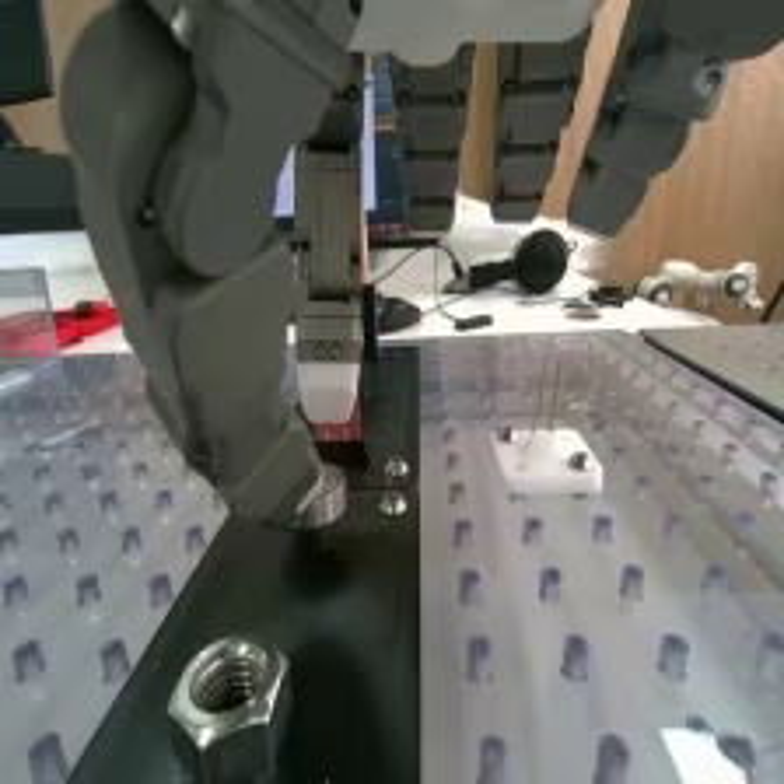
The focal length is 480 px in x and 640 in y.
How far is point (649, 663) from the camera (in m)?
0.117
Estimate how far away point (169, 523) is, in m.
0.183
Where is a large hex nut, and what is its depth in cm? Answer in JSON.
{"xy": [225, 722], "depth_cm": 7.8}
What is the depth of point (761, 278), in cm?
252.9
